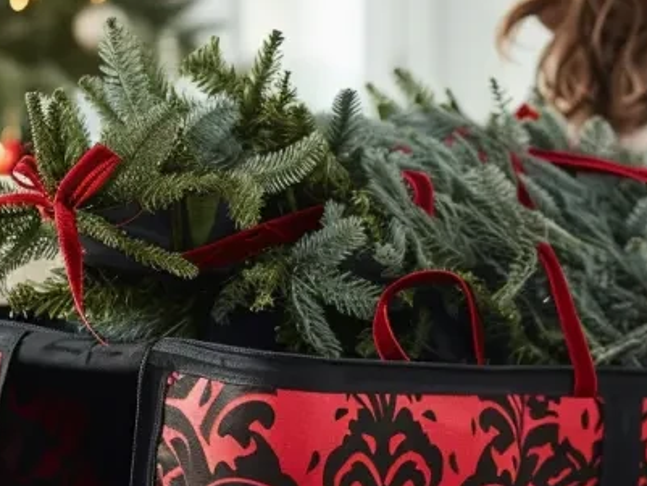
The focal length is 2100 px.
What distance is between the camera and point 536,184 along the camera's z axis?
158cm

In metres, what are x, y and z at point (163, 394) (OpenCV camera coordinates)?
(-0.10, 0.10, 1.39)

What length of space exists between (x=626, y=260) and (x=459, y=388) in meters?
0.24

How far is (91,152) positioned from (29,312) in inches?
8.3

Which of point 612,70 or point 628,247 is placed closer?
point 628,247

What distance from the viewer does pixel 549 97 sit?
7.08 ft

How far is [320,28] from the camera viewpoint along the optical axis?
5967mm

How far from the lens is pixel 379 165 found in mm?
1495

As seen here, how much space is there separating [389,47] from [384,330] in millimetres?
4834

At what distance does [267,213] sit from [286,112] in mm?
79

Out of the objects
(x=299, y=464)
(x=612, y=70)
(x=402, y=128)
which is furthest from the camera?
(x=612, y=70)

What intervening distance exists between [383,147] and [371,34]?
4.65m

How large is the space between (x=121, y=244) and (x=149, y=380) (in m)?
0.09

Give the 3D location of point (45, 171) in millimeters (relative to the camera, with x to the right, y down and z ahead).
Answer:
(-188, -48, 1449)

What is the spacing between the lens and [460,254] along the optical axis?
1.48 meters

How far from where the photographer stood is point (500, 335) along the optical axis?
148cm

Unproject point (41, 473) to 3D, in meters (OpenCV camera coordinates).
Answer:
(-0.20, 0.17, 1.54)

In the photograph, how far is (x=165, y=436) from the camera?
4.53 feet

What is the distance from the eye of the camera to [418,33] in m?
6.24

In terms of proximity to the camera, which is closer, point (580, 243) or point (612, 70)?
point (580, 243)

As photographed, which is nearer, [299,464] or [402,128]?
[299,464]

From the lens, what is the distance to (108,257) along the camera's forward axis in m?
1.44

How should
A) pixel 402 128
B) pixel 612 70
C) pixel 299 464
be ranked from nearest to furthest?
pixel 299 464
pixel 402 128
pixel 612 70
